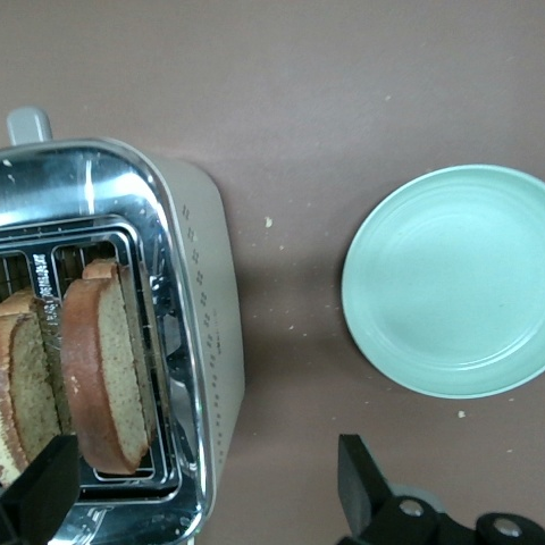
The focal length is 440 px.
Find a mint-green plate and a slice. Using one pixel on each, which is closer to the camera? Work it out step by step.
Mint-green plate: at (469, 271), depth ≈ 37.9 cm
Slice: at (13, 400), depth ≈ 20.8 cm
Compare the depths: 20.8 < 37.9
Closer to the camera: slice
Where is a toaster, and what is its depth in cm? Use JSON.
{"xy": [18, 216], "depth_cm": 23.4}
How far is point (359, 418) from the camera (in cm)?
42.4
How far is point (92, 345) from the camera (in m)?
0.200
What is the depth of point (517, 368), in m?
0.379
